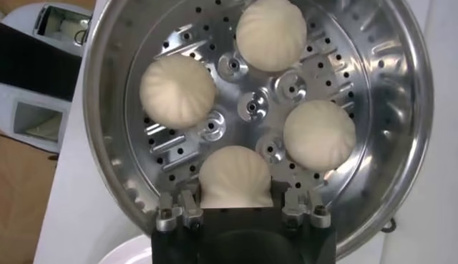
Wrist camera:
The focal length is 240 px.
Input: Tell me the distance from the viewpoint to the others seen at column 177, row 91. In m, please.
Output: 0.218 m or so.
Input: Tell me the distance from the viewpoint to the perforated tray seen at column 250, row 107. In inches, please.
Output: Around 10.5 in.
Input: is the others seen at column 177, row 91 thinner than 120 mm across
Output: yes
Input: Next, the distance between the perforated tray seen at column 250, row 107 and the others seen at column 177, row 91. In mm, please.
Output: About 86 mm.
